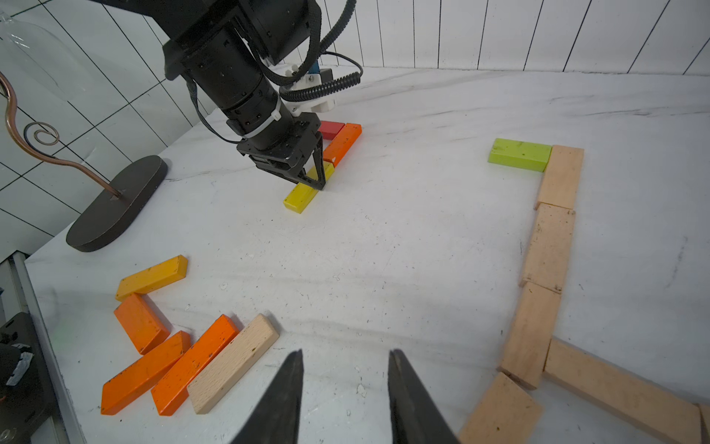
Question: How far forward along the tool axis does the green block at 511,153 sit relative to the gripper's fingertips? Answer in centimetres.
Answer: I'd say 24.5cm.

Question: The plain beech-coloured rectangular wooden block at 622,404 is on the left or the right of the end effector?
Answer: That's right.

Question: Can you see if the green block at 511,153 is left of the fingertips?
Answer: no

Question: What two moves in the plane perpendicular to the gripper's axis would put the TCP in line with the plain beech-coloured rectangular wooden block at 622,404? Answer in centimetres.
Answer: It's 17.9cm to the right and 8.3cm down in the gripper's frame.

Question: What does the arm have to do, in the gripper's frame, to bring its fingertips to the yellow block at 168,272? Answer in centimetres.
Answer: In the end effector's own frame, reaching the yellow block at 168,272 takes a move of 23.5cm to the left, 11.6cm down and 20.3cm forward.

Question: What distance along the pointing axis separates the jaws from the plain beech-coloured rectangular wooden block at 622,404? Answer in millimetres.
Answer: 34mm from the fingertips.

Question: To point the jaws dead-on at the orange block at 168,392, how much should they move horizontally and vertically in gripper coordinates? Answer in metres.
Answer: In the gripper's own frame, pointing the fingers straight at the orange block at 168,392 calls for a shift of 0.170m to the left and 0.156m down.

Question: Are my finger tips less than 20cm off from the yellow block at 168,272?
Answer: no

